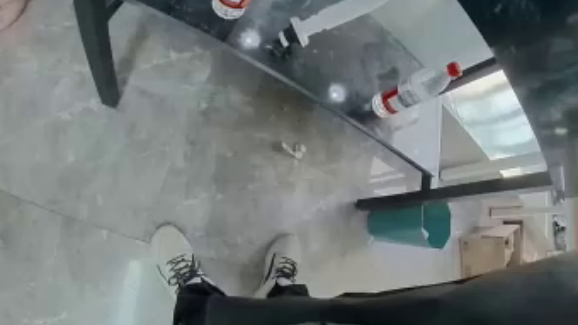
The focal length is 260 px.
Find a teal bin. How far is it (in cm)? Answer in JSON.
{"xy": [419, 225], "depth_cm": 85.0}
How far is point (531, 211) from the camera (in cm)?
178.5
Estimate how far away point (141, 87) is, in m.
0.604
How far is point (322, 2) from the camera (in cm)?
55.8
